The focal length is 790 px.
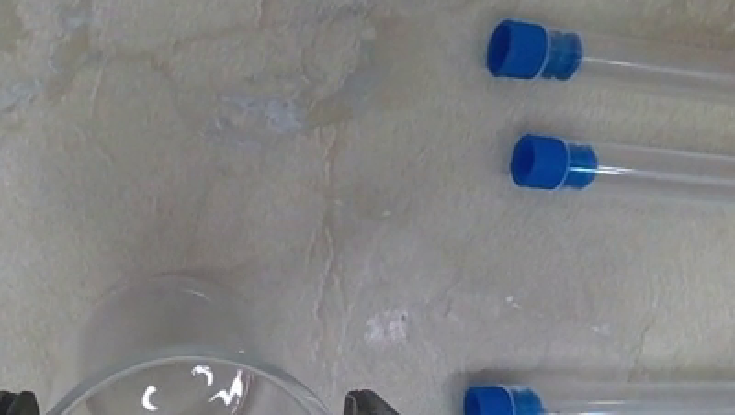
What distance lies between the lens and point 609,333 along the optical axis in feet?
0.73

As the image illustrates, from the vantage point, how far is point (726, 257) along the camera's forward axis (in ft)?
0.75

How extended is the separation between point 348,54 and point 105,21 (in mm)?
57

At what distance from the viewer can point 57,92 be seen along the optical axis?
0.17 m

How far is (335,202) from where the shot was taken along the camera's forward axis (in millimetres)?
196

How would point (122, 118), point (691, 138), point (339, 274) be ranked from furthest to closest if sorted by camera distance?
point (691, 138) > point (339, 274) > point (122, 118)

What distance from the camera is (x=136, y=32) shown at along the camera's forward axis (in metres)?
0.18

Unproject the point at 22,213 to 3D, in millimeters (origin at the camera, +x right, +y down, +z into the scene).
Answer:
(-81, 1, 175)

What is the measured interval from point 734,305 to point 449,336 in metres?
0.08

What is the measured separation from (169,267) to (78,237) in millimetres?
23

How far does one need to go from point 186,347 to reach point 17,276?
4.4cm

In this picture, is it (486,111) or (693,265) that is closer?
(486,111)

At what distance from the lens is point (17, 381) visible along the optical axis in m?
0.18

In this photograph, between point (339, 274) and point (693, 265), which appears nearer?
point (339, 274)

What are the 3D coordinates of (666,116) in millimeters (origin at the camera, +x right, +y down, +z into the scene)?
(73, -22, 216)

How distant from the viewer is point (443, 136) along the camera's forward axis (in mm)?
201

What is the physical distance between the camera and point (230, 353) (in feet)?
0.59

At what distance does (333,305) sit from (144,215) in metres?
0.05

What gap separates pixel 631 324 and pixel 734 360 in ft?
0.11

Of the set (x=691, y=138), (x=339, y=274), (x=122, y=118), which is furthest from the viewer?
(x=691, y=138)

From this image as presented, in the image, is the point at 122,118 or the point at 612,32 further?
the point at 612,32

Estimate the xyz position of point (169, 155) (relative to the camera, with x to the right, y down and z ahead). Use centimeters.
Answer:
(-4.7, -1.2, 18.3)

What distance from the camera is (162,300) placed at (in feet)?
0.61
